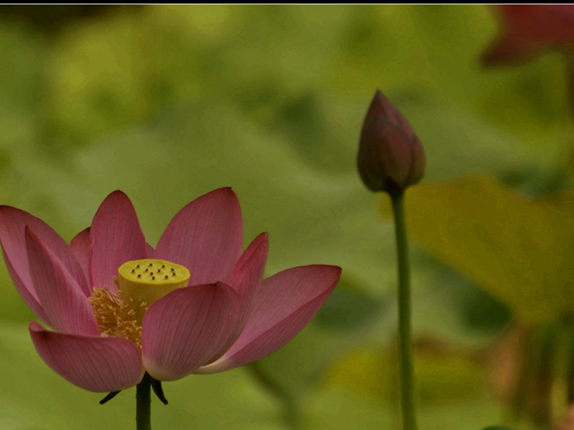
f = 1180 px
Measure how far the large green leaf at bottom at [107, 429] and the yellow seed pod at [149, 282] are from each other. Use a full sentence. Answer: A straight line from the large green leaf at bottom at [107, 429] to the yellow seed pod at [149, 282] would be 0.425m long.
I'd like the real length of the yellow seed pod at [149, 282], please. Use a full sentence. Answer: The physical length of the yellow seed pod at [149, 282] comes to roughly 0.036m.
What's the camera's distance to the pink petal at [280, 313]? Use a full sentence. Answer: The camera is separated from the pink petal at [280, 313] by 0.594m.
Can u tell how long the pink petal at [280, 313] is
Use a full sentence. Answer: The longest measurement of the pink petal at [280, 313] is around 0.087m.
Which of the large green leaf at bottom at [107, 429] and the green stem at [405, 319] is at the greater distance from the camera? Use a full sentence. Answer: Checking the large green leaf at bottom at [107, 429] against the green stem at [405, 319], the farther from the camera turns out to be the large green leaf at bottom.
Can you measure the pink petal at [280, 313] to the green stem at [405, 319]? Use a full sentence. Answer: The vector from the pink petal at [280, 313] to the green stem at [405, 319] has a length of 0.103m.
